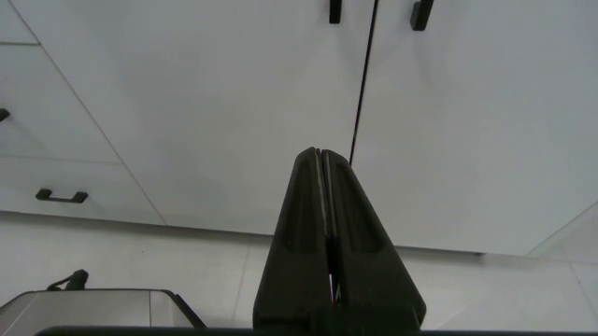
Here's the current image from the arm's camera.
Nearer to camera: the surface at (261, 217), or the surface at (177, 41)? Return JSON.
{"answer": "surface at (177, 41)"}
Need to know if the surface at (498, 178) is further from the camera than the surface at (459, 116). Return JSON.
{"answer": true}
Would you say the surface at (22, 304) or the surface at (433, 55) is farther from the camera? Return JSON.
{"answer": "surface at (22, 304)"}
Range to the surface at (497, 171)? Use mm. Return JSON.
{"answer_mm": 497}
